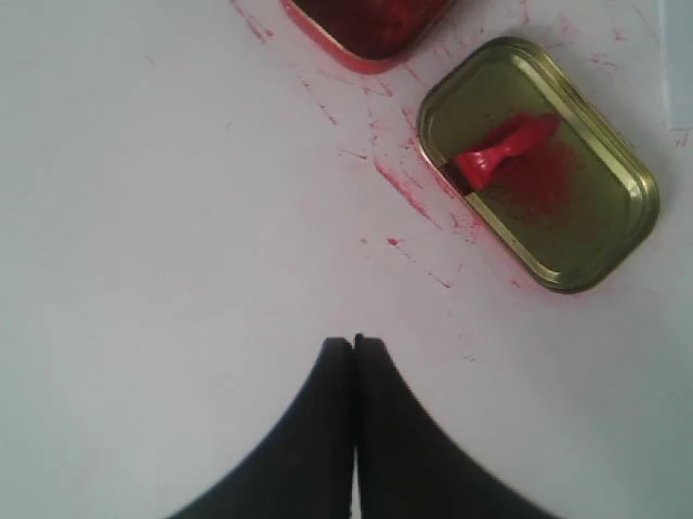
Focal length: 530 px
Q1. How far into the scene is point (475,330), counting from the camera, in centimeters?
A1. The camera is 28 cm from point (475,330).

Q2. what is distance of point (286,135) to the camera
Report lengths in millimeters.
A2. Close to 276 mm.

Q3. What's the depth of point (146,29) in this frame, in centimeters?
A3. 27 cm or so.

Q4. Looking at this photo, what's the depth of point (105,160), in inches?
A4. 10 in from the camera.

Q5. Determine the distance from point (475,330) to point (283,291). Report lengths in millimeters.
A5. Looks like 103 mm.

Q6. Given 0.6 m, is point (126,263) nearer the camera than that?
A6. Yep.

